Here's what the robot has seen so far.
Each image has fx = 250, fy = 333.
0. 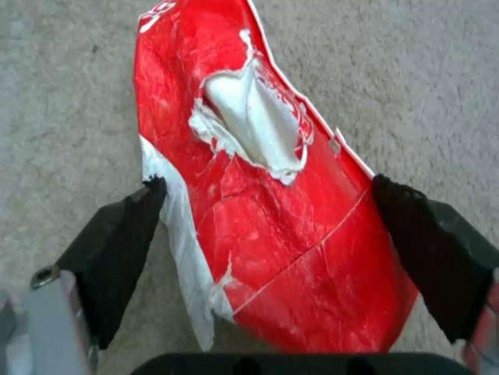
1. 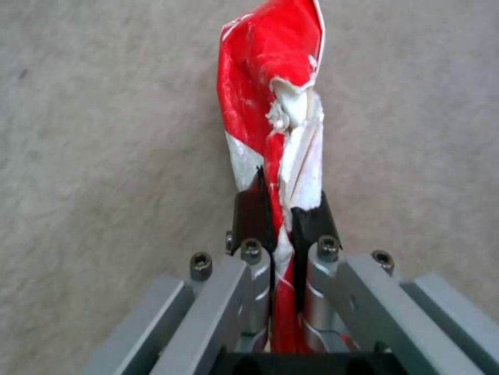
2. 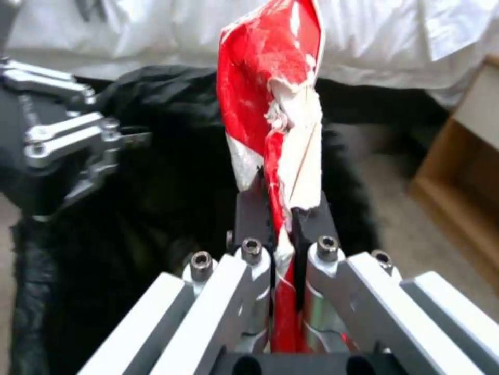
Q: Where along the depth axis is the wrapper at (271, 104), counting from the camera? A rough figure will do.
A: ~12 cm
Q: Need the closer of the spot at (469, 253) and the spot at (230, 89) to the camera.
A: the spot at (230, 89)
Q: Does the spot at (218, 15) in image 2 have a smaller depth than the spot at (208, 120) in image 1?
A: no
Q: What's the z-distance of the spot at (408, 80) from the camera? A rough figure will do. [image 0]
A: ~16 cm
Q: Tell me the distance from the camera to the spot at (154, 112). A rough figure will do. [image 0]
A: ~13 cm
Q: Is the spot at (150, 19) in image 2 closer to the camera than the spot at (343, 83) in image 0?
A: no
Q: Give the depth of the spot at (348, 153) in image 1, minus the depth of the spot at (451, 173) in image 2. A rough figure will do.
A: -87 cm
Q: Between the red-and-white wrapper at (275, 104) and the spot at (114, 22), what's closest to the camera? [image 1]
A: the red-and-white wrapper at (275, 104)
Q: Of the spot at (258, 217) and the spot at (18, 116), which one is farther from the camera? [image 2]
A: the spot at (18, 116)
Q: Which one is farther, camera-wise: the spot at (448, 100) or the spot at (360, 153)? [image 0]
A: the spot at (448, 100)
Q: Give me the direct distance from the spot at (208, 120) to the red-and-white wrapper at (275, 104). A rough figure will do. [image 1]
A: ~5 cm
